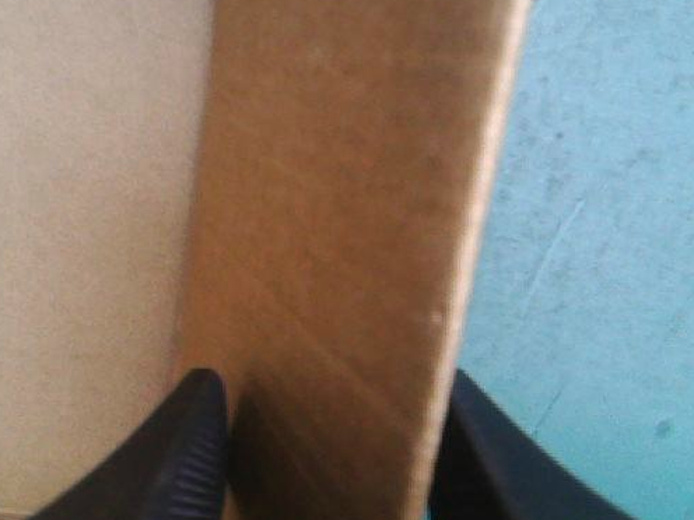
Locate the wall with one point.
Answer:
(346, 143)

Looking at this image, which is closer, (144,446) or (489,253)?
(144,446)

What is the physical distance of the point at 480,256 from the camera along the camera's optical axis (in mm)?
179

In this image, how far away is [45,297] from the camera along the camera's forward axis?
0.558 feet

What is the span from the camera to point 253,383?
12.8 centimetres

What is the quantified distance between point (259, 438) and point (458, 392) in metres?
0.038

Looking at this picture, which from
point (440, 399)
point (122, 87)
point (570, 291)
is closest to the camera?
point (440, 399)

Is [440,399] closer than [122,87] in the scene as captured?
Yes

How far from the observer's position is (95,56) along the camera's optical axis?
15.8 centimetres

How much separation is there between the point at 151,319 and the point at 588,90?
122 millimetres

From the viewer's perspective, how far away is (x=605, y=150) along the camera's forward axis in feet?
0.576

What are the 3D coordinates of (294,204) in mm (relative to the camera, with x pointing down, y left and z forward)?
(-9, 9, 113)

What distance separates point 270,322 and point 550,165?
91 mm

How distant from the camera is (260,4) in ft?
0.422

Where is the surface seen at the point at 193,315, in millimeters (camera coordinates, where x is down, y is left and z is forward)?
(13, 37, 166)

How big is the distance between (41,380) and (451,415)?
0.118m

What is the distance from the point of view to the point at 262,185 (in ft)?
0.413

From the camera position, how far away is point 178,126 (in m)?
0.164
